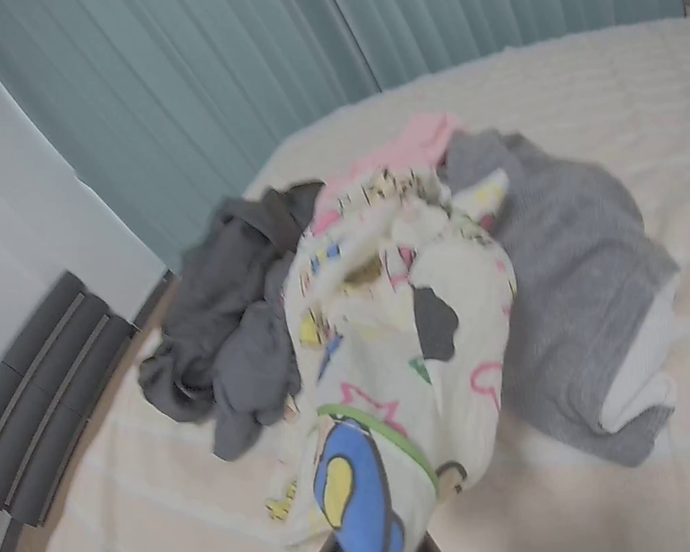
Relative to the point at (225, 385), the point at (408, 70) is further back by 974 mm.
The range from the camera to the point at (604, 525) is 127 mm.
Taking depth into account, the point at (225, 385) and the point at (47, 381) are 1766 mm apart.
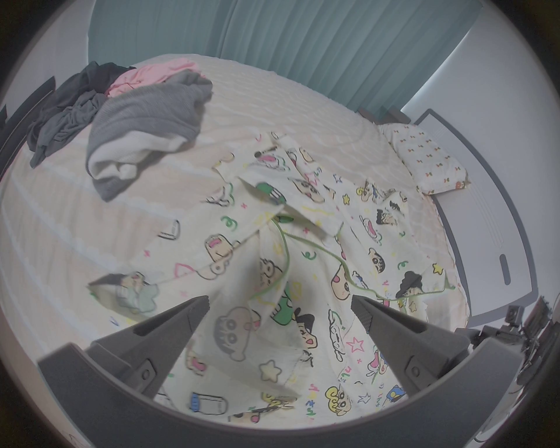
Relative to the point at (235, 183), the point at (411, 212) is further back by 231 mm.
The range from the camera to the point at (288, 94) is 512 mm.
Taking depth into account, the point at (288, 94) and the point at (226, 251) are 681 mm apart.
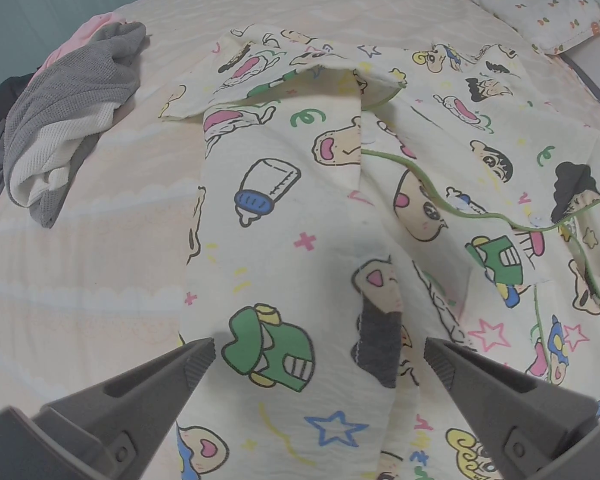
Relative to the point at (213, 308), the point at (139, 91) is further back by 95 mm.
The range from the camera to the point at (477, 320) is 98 mm.
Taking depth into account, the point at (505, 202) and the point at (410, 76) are 160 mm apart.
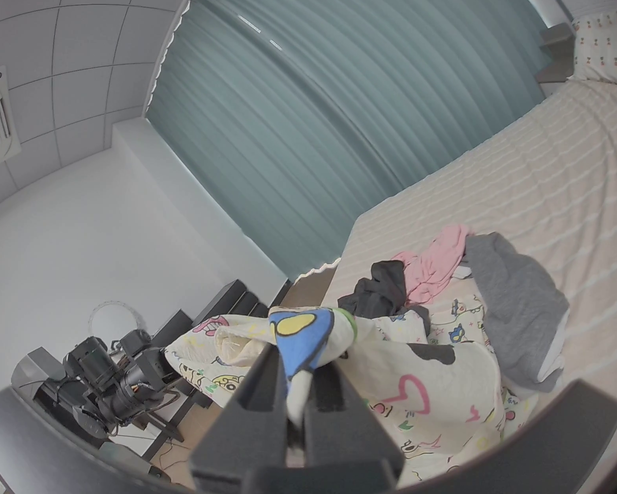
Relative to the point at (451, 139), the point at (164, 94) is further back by 445 mm.
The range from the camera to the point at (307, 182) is 1697 mm.
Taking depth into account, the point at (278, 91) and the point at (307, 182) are 776 mm apart.
